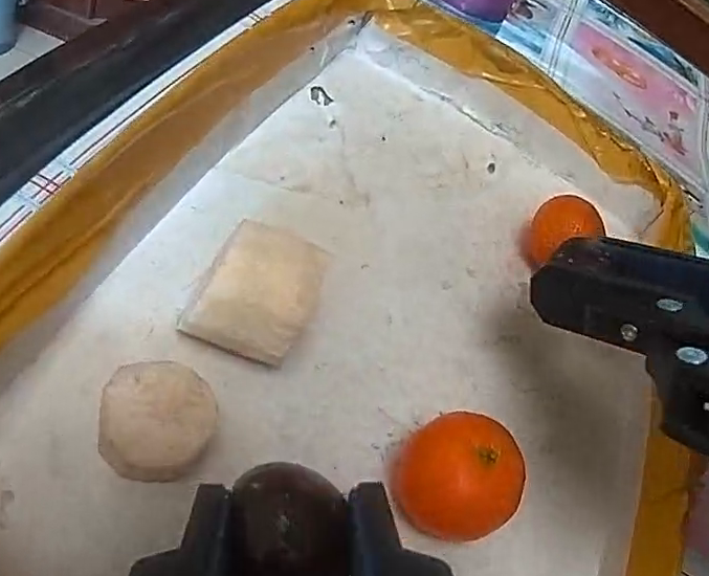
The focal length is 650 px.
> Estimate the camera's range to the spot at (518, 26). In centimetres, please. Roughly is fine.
The camera is 45 cm from the spot at (518, 26).
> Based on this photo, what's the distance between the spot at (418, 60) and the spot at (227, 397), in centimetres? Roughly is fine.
roughly 20 cm
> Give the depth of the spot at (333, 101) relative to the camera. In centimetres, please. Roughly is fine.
Looks like 27 cm.
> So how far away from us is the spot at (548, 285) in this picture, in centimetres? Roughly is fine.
Depth: 19 cm.
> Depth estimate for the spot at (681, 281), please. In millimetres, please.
The depth is 179 mm.
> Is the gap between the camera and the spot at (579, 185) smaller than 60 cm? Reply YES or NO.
YES
